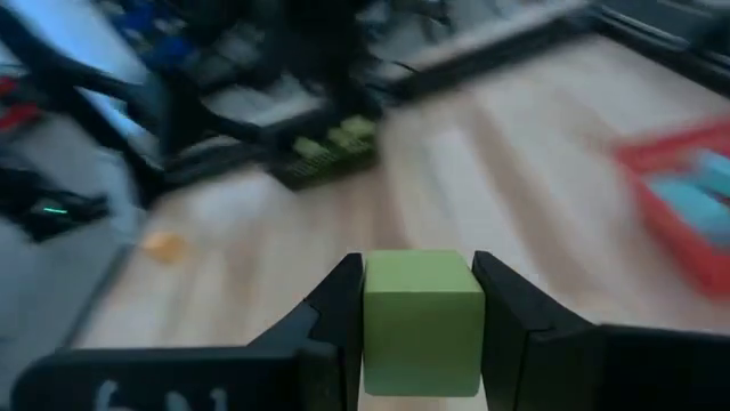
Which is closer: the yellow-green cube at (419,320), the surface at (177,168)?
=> The yellow-green cube at (419,320)
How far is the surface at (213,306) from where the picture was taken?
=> 37.8 centimeters
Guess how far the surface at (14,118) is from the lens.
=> 425.3 centimeters
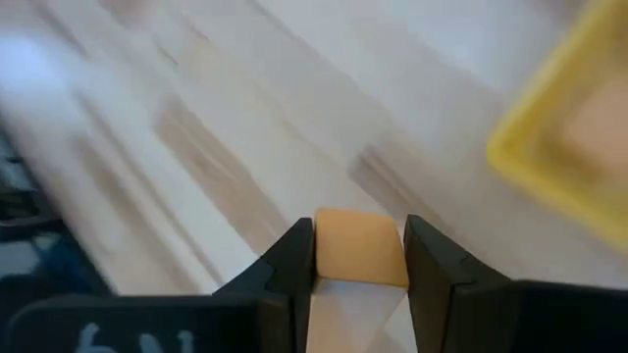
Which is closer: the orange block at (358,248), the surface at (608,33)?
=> The orange block at (358,248)
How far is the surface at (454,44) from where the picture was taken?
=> 16.9 centimeters
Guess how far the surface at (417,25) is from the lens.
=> 17.6 centimeters
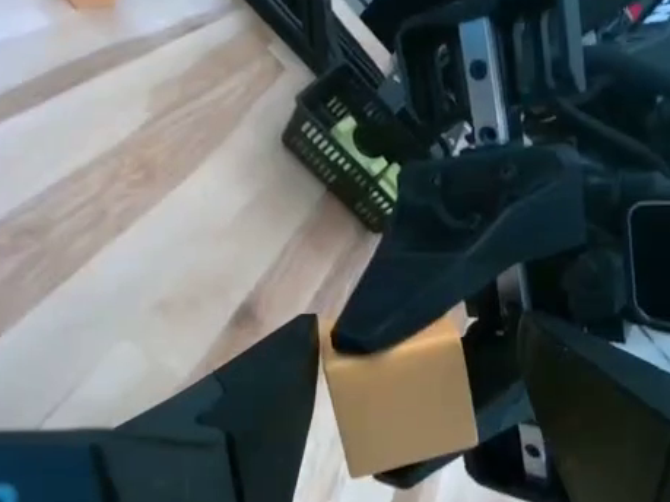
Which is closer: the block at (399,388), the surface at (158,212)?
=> The block at (399,388)
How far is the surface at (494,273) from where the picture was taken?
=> 11.7 centimeters
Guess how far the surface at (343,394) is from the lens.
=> 10.1 centimeters
